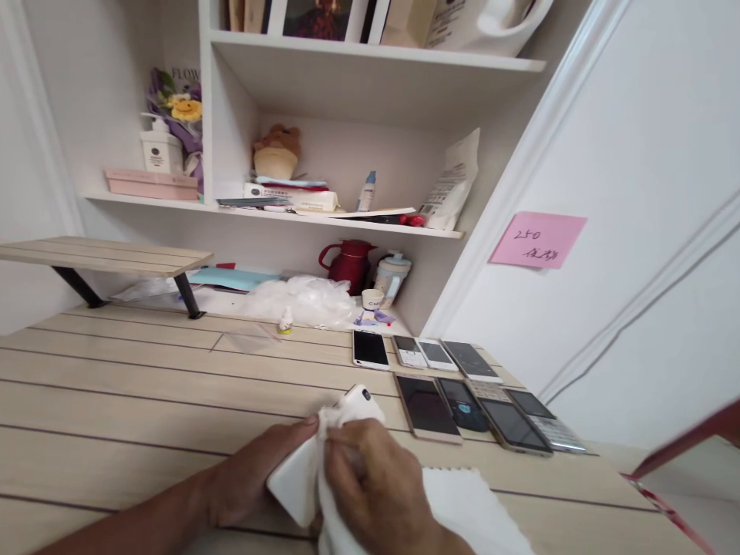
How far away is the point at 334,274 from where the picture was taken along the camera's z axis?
33.13 inches

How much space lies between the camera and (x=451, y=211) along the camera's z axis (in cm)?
57.2

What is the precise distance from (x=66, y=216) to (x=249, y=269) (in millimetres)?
545

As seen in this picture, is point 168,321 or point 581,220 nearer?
point 168,321

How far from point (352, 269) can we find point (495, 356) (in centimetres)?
49.6

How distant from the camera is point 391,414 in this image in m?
0.405

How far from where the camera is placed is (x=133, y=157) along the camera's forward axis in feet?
1.649

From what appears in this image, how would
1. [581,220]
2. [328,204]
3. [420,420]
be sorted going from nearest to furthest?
[581,220] → [328,204] → [420,420]

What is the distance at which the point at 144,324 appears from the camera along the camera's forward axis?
0.447 m

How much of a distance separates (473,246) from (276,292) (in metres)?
0.505

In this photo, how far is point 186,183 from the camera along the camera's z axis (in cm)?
51.8

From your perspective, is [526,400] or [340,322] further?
[340,322]

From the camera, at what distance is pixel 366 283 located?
88.2cm

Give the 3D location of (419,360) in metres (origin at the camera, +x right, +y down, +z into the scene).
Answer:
(0.096, 0.227, 0.549)

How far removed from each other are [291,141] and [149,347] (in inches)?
30.05

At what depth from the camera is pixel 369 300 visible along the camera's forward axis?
78.1 cm

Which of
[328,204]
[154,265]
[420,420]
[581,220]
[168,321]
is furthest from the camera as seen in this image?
[420,420]

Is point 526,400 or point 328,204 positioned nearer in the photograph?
point 526,400

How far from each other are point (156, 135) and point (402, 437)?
1010 mm

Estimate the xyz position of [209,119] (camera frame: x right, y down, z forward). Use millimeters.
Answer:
(-291, -392, 385)

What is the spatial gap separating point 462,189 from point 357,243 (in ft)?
1.174

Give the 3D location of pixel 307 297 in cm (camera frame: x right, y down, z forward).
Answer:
(-17.6, 7.5, 67.4)

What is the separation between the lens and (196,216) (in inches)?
33.70
